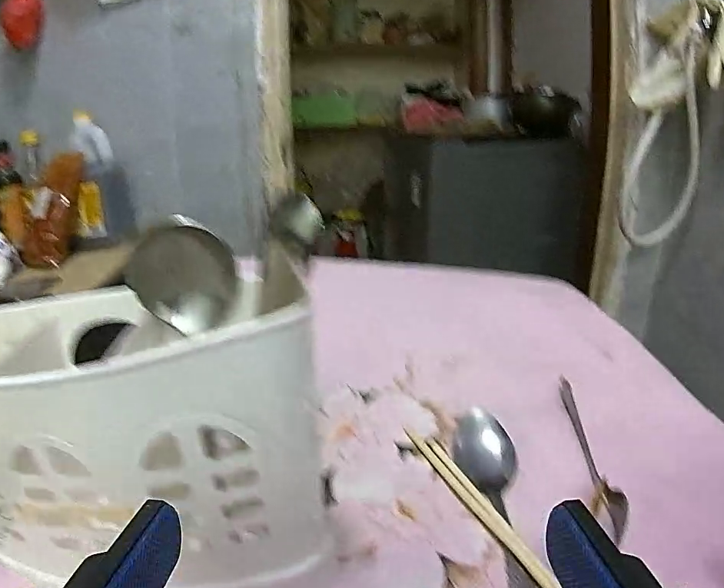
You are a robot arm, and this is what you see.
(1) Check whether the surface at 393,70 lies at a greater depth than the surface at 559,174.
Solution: Yep.
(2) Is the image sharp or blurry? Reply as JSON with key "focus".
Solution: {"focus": "blurry"}
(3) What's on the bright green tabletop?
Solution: The tabletop is pink; it holds utensils and a holder.
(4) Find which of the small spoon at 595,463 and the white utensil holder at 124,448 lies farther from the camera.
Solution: small spoon
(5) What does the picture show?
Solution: A pink floral-patterned table with a white utensil holder, spoons and chopsticks on it, with cluttered shelves and a grey cabinet-like object seen through a doorway behind.
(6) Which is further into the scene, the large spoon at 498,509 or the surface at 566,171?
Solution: surface at 566,171
